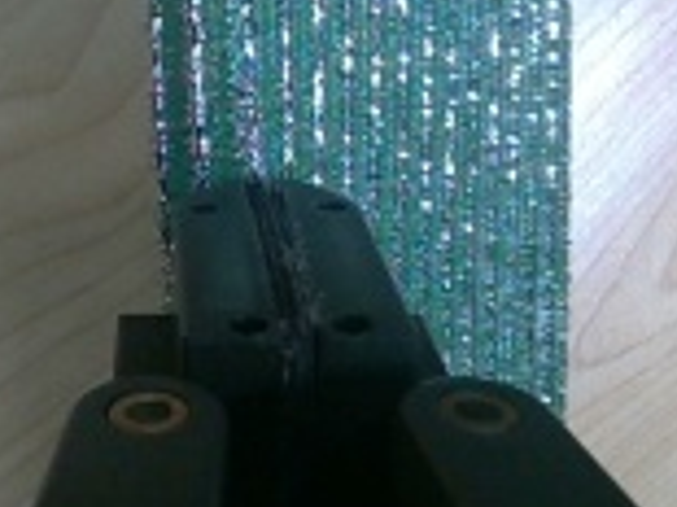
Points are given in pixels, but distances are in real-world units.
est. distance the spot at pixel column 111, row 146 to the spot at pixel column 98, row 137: 3 mm
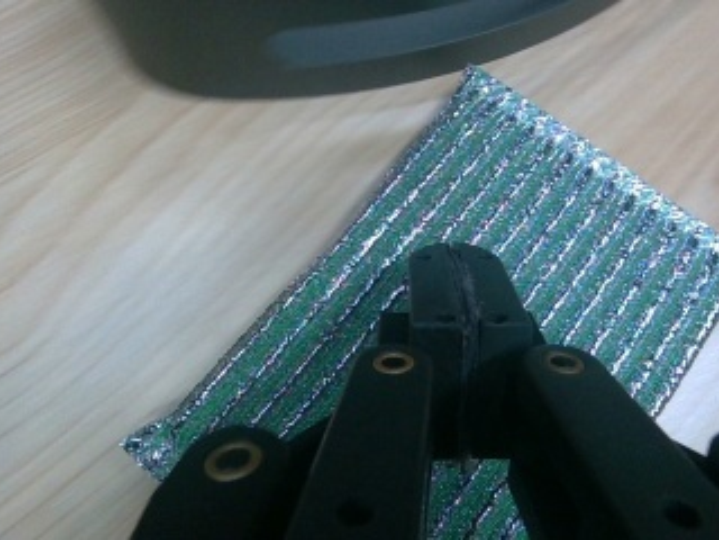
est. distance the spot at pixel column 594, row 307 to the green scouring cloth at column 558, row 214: 25 mm
